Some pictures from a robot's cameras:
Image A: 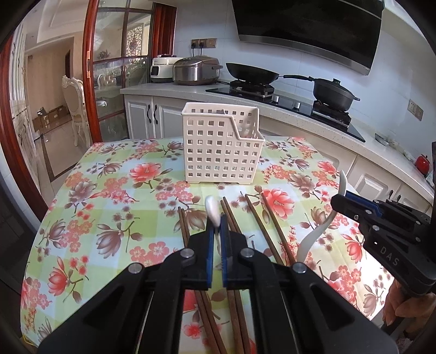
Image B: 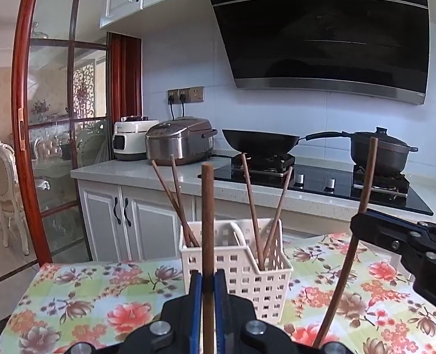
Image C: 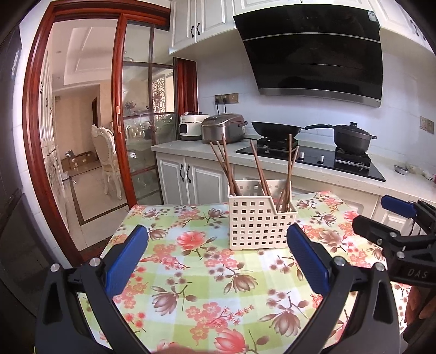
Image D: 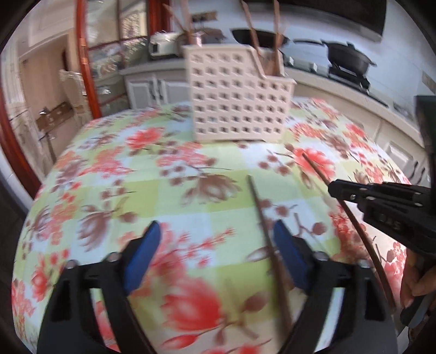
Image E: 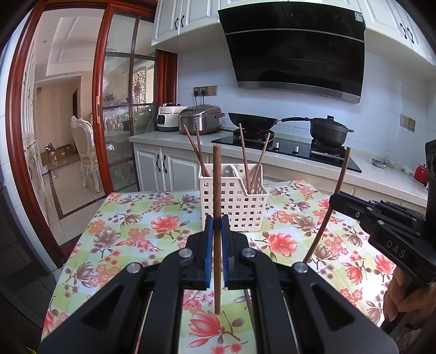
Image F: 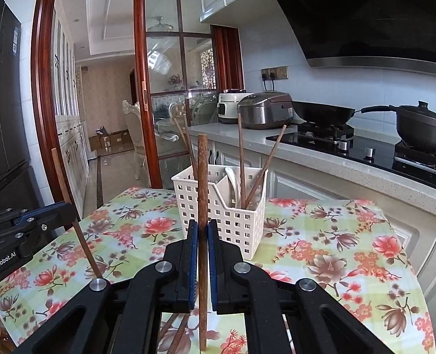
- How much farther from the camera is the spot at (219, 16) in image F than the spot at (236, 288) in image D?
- 42.3 inches
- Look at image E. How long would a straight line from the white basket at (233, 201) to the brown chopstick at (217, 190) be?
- 9.2 inches
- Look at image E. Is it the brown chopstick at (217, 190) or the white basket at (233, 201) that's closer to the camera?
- The brown chopstick
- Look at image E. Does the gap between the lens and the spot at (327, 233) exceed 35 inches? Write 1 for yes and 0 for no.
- 0
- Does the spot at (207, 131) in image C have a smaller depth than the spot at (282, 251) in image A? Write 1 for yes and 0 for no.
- 0
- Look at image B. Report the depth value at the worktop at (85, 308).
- 14.1 inches
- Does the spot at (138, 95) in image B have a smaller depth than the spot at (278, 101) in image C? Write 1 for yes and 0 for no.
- 0
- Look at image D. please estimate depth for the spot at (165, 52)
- 36.6 inches
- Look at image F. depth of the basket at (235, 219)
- 13.0 inches
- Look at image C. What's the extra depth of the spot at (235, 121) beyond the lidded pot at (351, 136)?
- 21.6 inches
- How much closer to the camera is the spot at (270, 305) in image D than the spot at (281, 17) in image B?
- 30.9 inches
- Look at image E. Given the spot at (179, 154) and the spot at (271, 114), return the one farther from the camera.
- The spot at (271, 114)
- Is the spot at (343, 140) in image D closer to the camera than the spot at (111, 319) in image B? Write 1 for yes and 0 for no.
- 1
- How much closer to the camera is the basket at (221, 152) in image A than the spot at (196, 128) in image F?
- 44.8 inches
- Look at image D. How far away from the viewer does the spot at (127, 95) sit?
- 46.6 inches
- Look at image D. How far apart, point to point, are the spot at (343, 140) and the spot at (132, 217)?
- 16.2 inches
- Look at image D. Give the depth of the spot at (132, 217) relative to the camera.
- 6.5 inches
